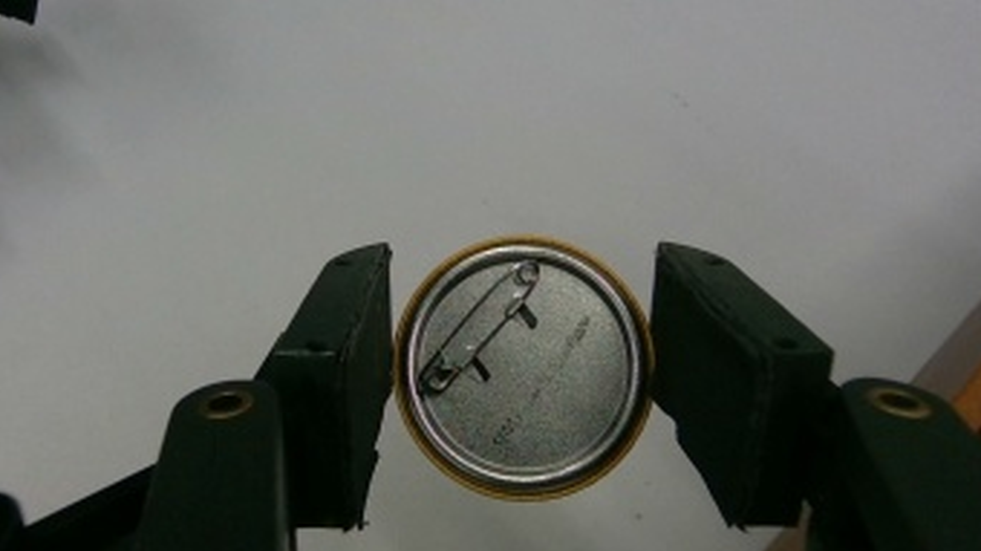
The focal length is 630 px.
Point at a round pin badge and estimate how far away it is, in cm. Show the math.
Location: (523, 370)
Edges: (523, 237), (523, 497)
Apparent size = 497 - 237 = 260 px
True size ≈ 3.6 cm
Distance = focal length * true size / apparent size = 630 * 3.6 / 260 = 8.7 cm
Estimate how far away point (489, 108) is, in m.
0.258
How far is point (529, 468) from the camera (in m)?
0.082
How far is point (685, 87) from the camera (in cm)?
25.8
